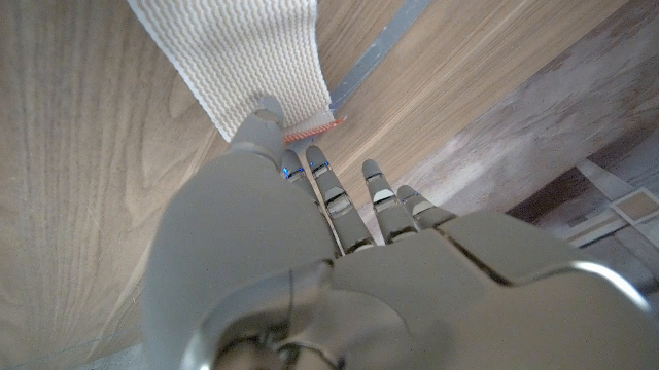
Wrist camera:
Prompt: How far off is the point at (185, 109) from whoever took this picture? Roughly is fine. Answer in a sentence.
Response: Measured from the camera, the point at (185, 109) is 140 millimetres away.

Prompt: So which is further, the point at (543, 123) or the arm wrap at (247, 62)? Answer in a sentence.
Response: Of the point at (543, 123) and the arm wrap at (247, 62), the camera is farther from the point at (543, 123).

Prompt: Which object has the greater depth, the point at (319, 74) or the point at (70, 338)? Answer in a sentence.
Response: Between the point at (319, 74) and the point at (70, 338), the one lying at greater depth is the point at (70, 338).

